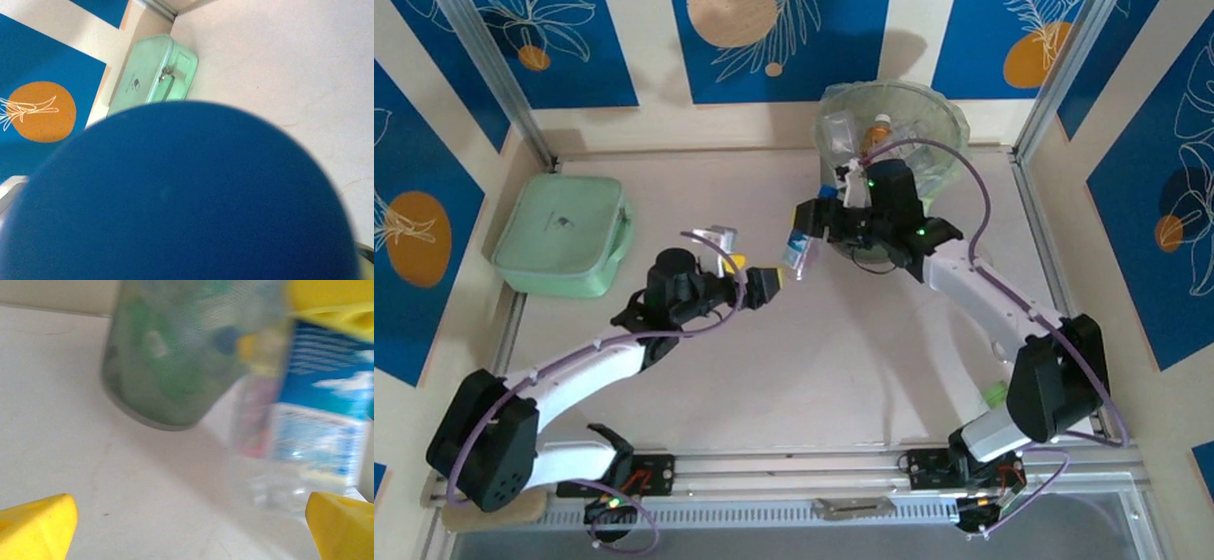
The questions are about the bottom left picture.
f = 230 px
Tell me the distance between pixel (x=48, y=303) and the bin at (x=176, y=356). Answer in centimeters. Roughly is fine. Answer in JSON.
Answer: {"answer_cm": 35}
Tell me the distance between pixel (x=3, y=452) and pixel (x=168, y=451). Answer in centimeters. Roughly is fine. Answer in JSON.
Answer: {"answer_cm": 20}
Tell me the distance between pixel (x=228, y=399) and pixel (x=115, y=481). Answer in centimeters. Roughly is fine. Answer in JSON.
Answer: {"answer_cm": 34}
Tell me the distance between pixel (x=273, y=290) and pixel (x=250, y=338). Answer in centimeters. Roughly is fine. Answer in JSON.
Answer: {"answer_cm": 10}
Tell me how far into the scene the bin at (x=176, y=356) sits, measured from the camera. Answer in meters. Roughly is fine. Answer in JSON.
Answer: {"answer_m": 0.27}
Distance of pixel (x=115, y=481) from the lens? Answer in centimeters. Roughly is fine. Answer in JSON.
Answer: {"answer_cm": 28}
